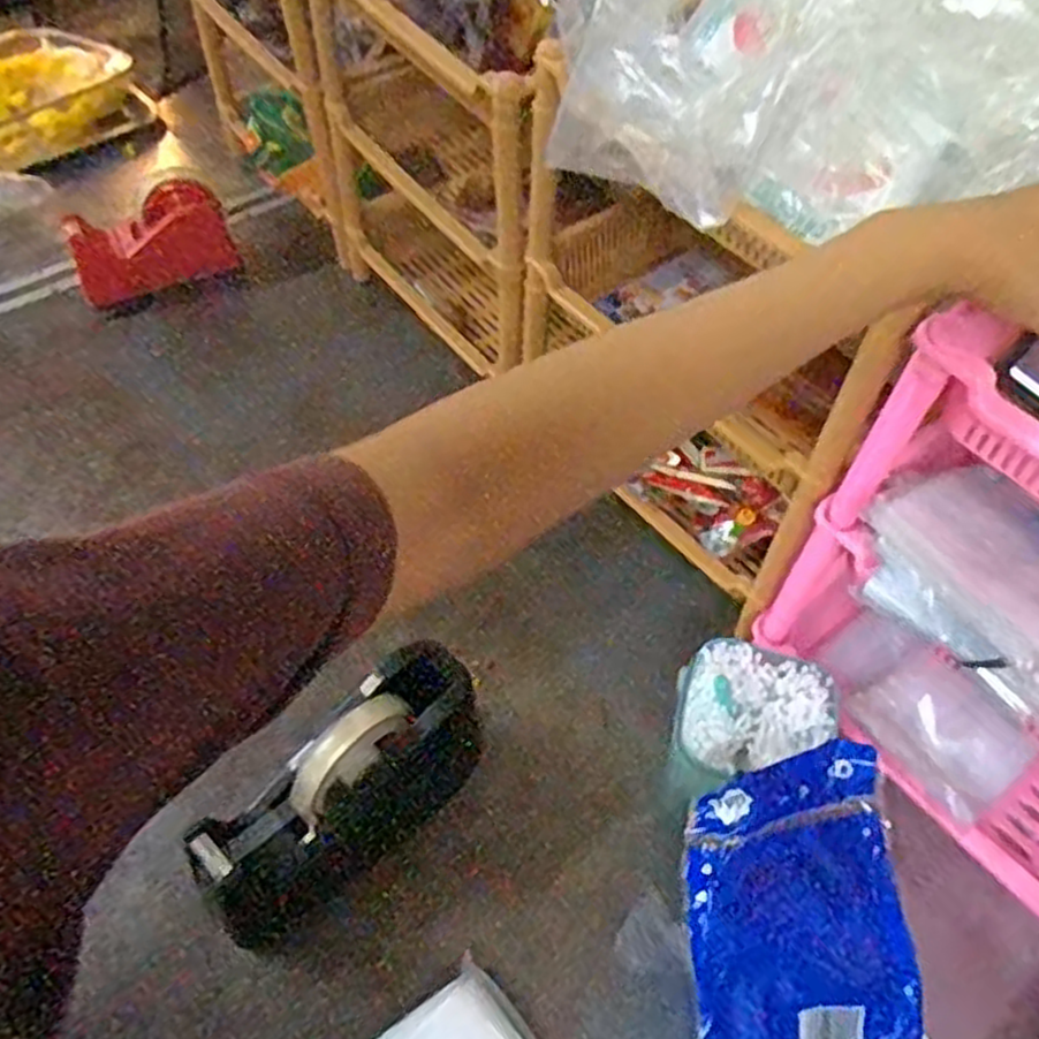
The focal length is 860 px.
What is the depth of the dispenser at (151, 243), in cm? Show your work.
Edges: (74, 265), (226, 217)
Real size ≈ 17.0 cm
Size in pixels = √((226 - 74)² + (265 - 217)²) = 159 px
Depth = focal length · real size / size in pixels = 860 · 17.0 / 159 = 91.9 cm
